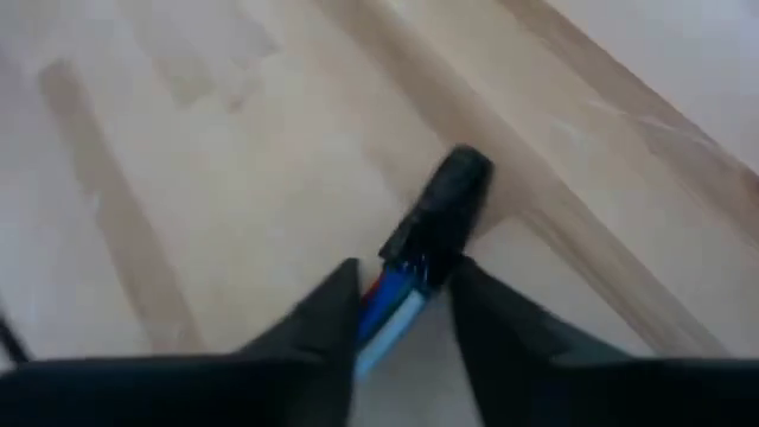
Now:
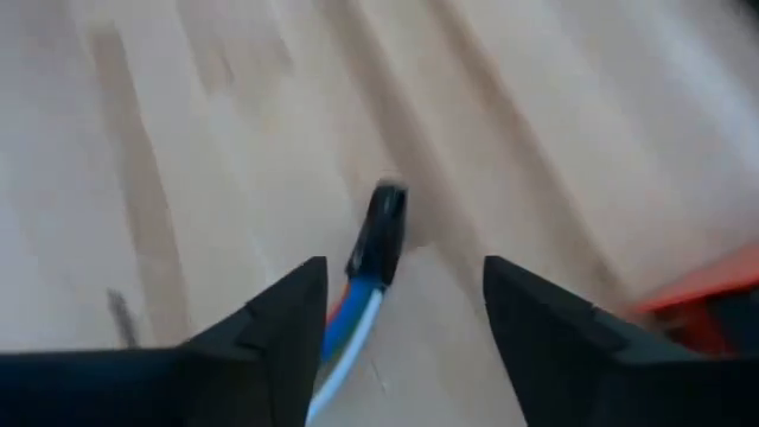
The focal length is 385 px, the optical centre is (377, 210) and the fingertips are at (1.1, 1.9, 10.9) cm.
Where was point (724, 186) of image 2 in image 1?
out of view
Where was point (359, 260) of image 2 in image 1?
[402, 240]
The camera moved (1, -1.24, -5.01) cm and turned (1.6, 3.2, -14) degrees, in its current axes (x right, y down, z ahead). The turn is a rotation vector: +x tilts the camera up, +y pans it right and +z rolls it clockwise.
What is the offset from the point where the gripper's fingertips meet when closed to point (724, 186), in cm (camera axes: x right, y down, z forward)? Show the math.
In image 1: out of view, so can't triangulate
Depth: about 17.0 cm
Right of the camera: about 15.5 cm
Down from the camera: about -1.1 cm
Offset = (right, down, depth) - fingertips = (15.5, -1.1, 17.0) - (1.1, 1.9, 10.9) = (14.4, -3.0, 6.1) cm
Between the fingers? no
